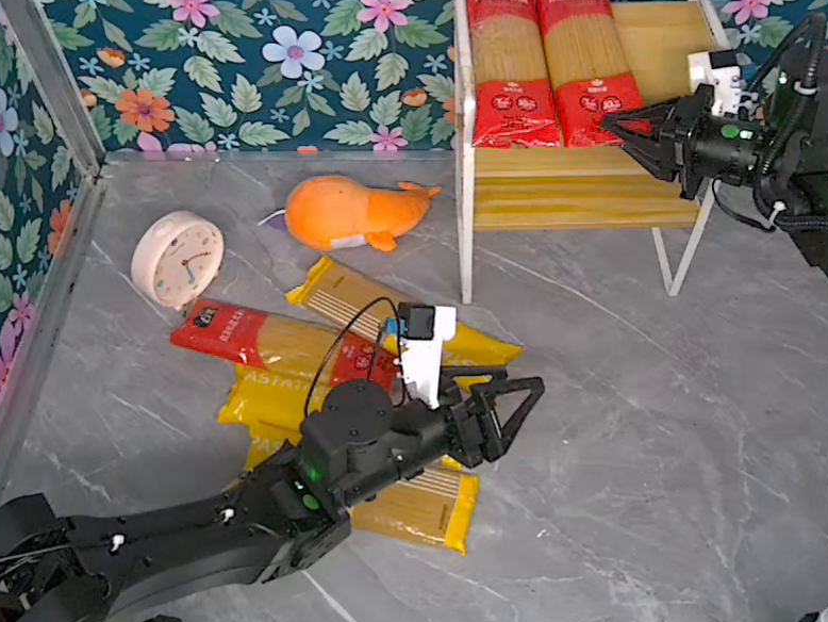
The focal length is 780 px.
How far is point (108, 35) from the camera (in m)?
1.101
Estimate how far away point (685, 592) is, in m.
0.833
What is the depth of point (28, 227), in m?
1.116
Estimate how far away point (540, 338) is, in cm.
102.8
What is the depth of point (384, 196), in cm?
110.3
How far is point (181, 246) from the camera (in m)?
1.011
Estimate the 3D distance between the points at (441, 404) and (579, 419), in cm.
33.5
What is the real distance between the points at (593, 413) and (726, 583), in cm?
23.0
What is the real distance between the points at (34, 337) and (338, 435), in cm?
68.2
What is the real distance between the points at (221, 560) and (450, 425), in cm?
22.2
